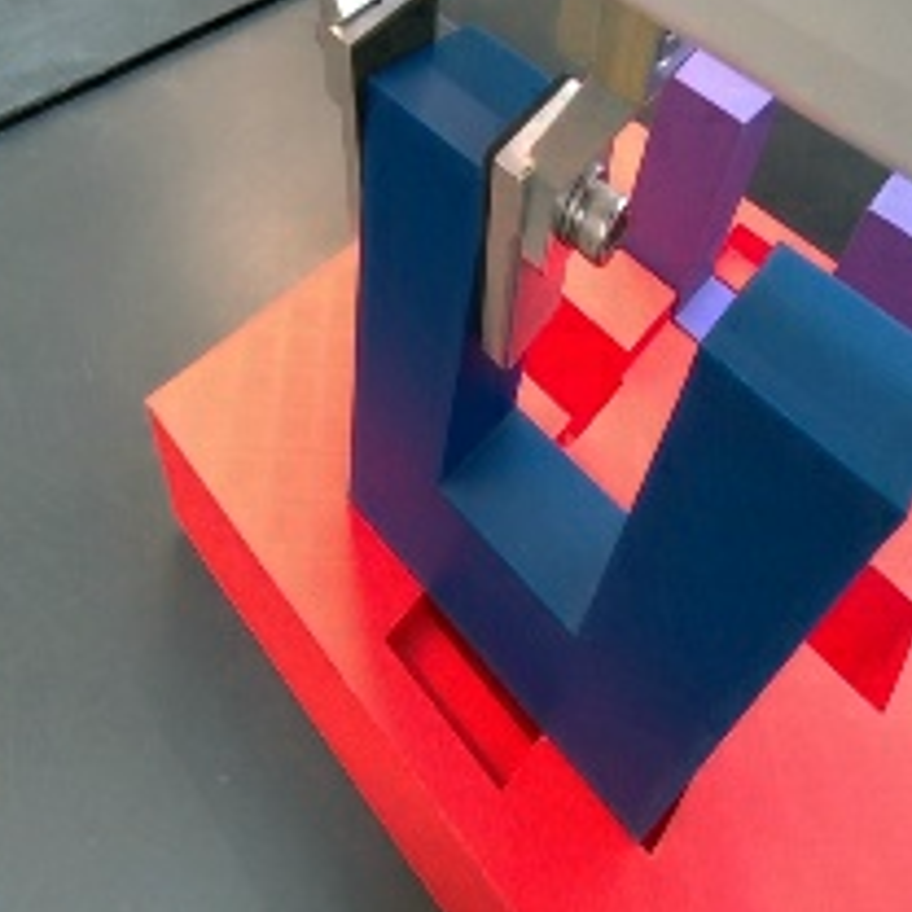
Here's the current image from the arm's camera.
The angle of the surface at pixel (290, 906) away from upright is 90 degrees.
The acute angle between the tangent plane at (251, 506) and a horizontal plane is 1 degree.
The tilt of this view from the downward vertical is 37 degrees.
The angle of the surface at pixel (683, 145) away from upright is 1 degree.
